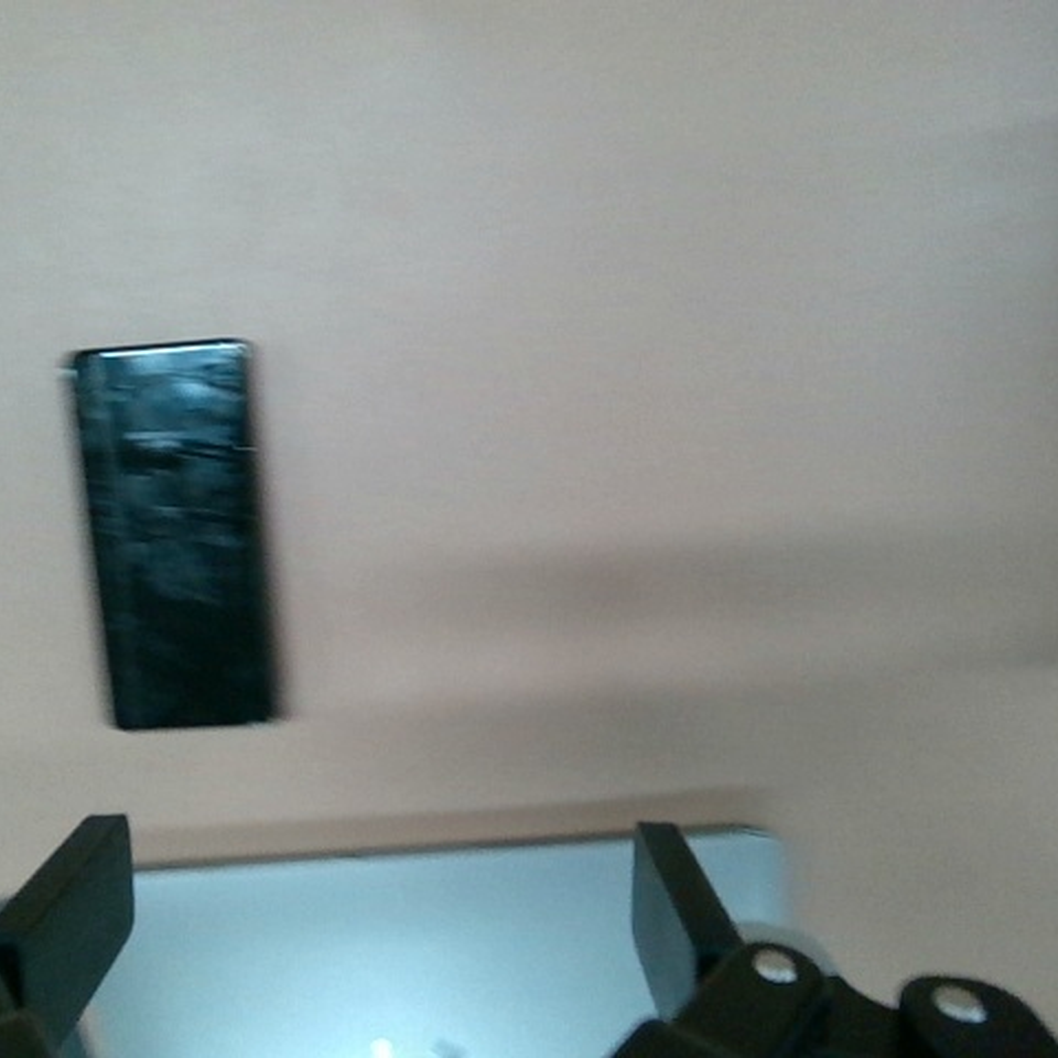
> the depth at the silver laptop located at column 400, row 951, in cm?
37.7 cm.
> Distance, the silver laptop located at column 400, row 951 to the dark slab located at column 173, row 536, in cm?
20.8 cm.
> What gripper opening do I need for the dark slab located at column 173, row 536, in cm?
7.3 cm.
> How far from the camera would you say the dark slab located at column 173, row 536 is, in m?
0.353 m.
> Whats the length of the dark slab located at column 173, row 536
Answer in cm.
16.2 cm.
